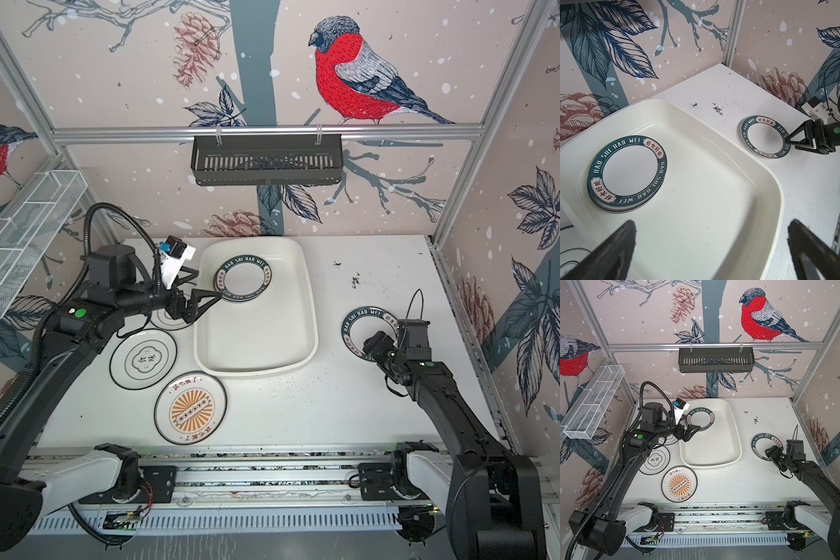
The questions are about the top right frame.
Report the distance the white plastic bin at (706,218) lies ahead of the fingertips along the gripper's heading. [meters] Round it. approximately 0.20 meters
